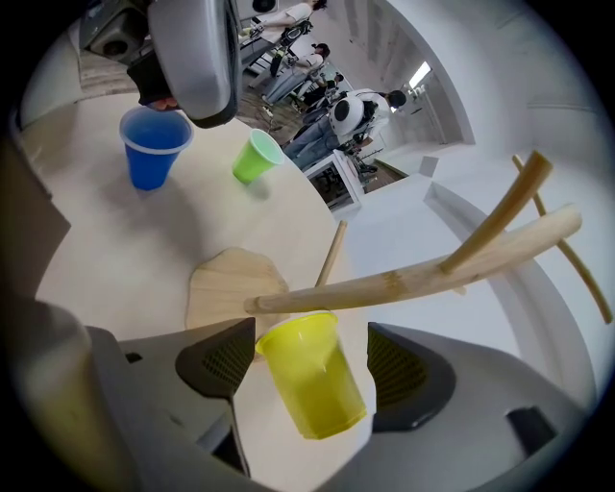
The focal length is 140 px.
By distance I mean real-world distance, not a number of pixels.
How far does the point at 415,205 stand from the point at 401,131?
4.080 meters

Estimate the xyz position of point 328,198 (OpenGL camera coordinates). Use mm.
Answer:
(409, 1014, -2856)

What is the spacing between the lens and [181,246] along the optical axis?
13.8 centimetres

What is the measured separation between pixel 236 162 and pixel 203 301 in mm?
224

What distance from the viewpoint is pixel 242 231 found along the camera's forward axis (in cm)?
21.9

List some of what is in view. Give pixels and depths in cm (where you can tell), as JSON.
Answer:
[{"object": "yellow cup", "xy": [312, 376], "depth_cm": 7.5}, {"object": "blue cup", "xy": [155, 149]}]

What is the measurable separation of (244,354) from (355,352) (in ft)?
1.546

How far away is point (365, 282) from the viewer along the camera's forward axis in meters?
0.095

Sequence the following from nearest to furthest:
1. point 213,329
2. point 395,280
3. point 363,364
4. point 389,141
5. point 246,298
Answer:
point 213,329
point 395,280
point 246,298
point 363,364
point 389,141

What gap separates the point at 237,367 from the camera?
0.062 metres

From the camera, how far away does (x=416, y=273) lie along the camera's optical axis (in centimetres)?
7.5

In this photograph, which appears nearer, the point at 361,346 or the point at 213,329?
the point at 213,329

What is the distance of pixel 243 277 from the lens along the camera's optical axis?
7.40 inches

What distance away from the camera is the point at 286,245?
0.298 metres

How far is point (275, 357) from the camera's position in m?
0.087

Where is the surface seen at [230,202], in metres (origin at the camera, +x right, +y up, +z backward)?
(-0.126, 0.074, -0.212)

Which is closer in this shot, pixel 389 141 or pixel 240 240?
pixel 240 240

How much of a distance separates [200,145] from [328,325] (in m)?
0.318
